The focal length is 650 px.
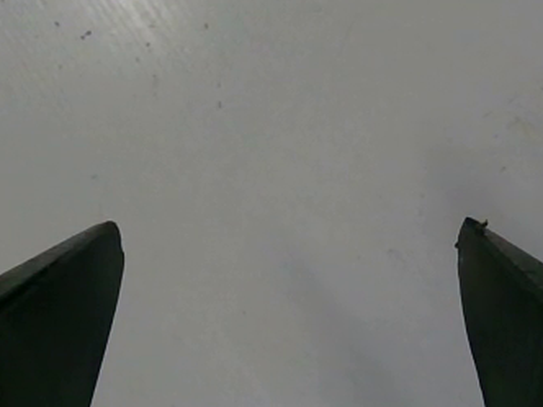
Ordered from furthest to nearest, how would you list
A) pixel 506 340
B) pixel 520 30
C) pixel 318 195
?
1. pixel 318 195
2. pixel 520 30
3. pixel 506 340

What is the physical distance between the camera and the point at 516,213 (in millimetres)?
316

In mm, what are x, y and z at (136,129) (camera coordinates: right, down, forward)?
(-70, -39, 338)

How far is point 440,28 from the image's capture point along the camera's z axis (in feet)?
0.975

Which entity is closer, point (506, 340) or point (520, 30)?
point (506, 340)

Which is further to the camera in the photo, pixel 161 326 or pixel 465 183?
pixel 161 326

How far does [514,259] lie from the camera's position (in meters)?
0.116

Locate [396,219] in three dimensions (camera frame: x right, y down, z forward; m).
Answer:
(0.064, 0.008, 0.328)

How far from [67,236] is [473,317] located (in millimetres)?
274

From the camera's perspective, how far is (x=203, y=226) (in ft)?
1.138

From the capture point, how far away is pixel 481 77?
30.0 centimetres

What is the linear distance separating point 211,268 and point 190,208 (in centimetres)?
3.5

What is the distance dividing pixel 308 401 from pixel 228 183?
131mm

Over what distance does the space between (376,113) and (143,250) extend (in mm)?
146

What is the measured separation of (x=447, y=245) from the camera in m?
0.327

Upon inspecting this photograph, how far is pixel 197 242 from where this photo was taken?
0.350 meters

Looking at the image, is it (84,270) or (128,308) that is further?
(128,308)

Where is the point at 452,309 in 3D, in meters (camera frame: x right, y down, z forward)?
(0.095, 0.055, 0.336)

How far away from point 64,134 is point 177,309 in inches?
4.43

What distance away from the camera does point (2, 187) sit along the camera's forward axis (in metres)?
0.361

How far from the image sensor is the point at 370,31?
303 millimetres

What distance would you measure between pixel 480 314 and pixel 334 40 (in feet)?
0.678

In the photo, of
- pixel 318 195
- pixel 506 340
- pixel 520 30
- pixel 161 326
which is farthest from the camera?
pixel 161 326
